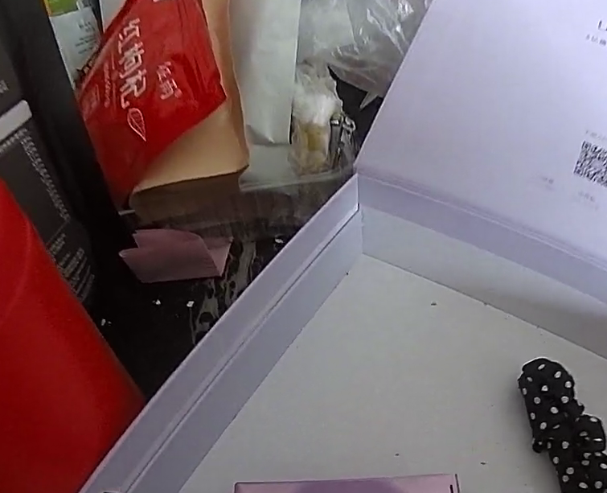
### Give a pixel on an open white gift box, and its distance along the optical axis in inches. Format: JSON
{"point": [234, 333], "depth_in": 8}

### Find the black polka-dot scrunchie. Give the pixel, then the depth in inches. Format: JSON
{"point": [577, 453], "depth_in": 7}

